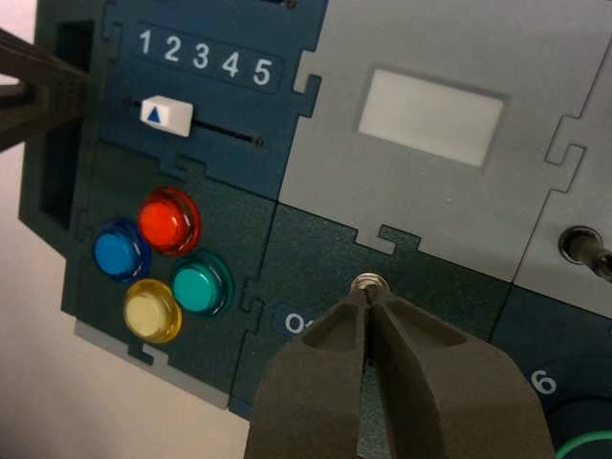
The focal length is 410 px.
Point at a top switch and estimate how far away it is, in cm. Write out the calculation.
Pixel: (165, 112)
Opposite edges: (141, 108), (190, 121)
Size in pixels = √((190 − 141)² + (121 − 108)²) = 51 px
Actual size ≈ 2.0 cm
Distance = focal length × actual size / size in pixels = 410 × 2.0 / 51 = 16.1 cm
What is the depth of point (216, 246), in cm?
18.9
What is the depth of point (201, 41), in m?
0.175
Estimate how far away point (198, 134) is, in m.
0.183
